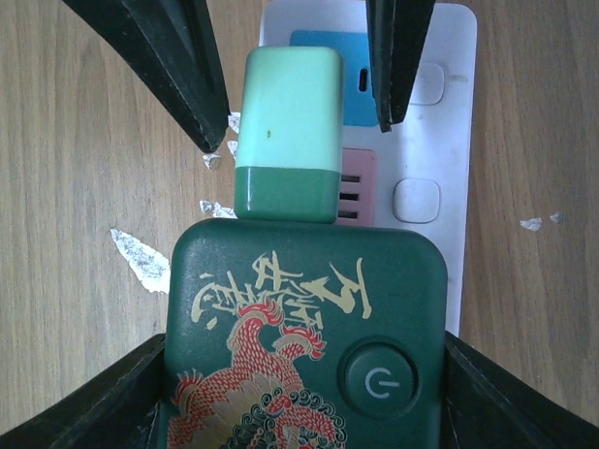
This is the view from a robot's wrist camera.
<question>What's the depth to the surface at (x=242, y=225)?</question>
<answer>0.077 metres</answer>
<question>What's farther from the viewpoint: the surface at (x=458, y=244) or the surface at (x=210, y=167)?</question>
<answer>the surface at (x=210, y=167)</answer>
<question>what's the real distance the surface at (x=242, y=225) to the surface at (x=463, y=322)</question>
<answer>0.121 metres</answer>
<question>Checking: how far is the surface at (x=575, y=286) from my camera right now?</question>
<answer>0.156 metres</answer>
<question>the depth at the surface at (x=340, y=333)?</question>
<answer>0.072 metres</answer>
